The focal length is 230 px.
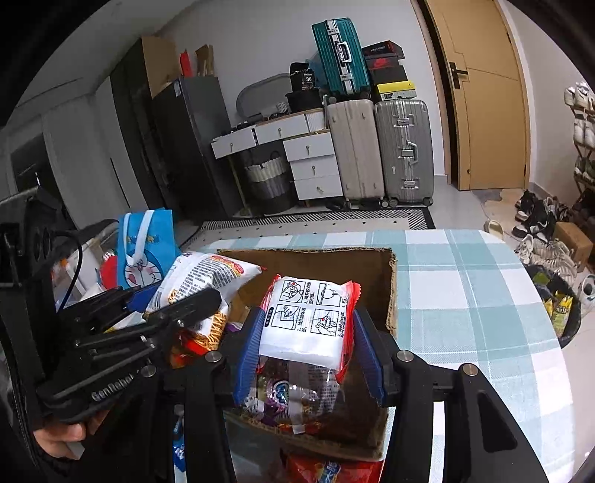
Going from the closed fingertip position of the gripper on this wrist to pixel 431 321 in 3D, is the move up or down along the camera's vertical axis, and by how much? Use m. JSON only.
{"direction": "down", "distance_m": 0.044}

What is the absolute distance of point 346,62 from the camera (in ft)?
3.908

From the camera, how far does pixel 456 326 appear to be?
23.2cm

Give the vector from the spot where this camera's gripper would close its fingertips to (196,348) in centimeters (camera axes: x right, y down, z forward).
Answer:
(-9.3, 3.9, 3.4)

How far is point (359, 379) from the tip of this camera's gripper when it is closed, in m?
0.126

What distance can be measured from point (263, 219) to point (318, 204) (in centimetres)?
53.4

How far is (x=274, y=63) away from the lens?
1602 mm

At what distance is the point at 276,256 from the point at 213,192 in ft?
7.015

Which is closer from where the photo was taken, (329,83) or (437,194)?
(329,83)

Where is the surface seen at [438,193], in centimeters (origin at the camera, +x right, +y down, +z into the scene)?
(117.3, -57.9, 176.3)

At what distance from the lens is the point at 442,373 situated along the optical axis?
0.065 meters

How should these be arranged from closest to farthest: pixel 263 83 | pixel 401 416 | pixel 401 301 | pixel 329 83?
pixel 401 416, pixel 401 301, pixel 329 83, pixel 263 83

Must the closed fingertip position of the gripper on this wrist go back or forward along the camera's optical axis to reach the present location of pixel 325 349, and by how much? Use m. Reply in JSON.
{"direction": "back", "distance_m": 0.028}

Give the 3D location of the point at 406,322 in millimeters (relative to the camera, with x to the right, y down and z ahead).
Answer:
(124, 82, 262)

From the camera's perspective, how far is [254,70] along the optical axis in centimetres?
168.0

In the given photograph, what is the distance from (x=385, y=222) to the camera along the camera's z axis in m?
1.564

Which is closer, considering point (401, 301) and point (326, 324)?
point (326, 324)

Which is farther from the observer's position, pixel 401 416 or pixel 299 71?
pixel 299 71

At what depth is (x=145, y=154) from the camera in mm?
2140

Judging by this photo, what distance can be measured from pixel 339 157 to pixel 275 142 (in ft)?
2.192

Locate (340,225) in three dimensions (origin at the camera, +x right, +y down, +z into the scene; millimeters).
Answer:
(246, -241, 1686)

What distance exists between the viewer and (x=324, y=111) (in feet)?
4.763

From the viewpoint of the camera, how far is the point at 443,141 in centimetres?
167.7

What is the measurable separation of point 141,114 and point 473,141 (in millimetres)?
3577

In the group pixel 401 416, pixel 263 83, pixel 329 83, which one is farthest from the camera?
pixel 263 83

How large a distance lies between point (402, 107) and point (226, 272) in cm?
162.2

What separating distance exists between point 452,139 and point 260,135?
1729mm
